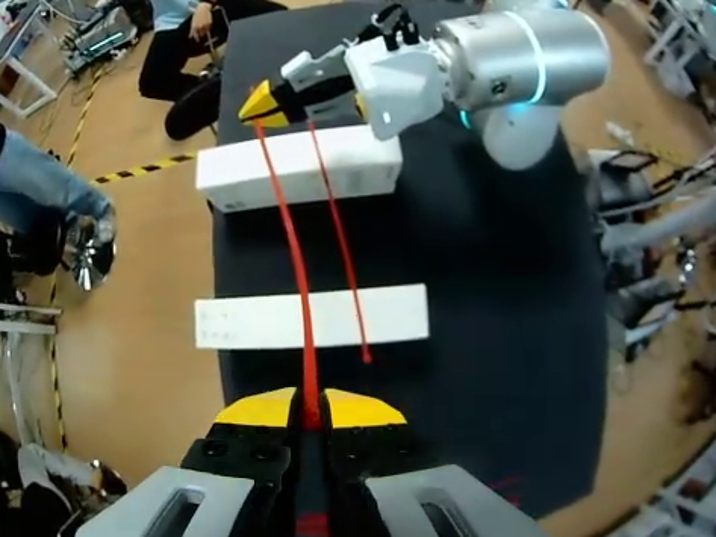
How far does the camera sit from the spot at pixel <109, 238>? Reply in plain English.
1.256 m or so.

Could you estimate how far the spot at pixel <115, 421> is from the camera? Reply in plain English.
It's roughly 1.130 m from the lens.

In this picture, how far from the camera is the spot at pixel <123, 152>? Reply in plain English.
I'd say 1.358 m.

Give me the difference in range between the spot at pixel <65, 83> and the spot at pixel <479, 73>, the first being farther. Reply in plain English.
Roughly 1.274 m.

